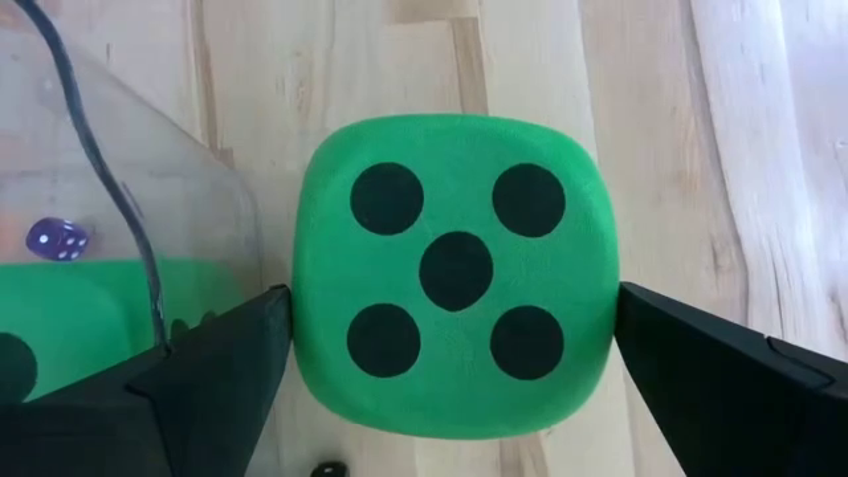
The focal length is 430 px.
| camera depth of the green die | 9.9 centimeters |
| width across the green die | 7.6 centimeters |
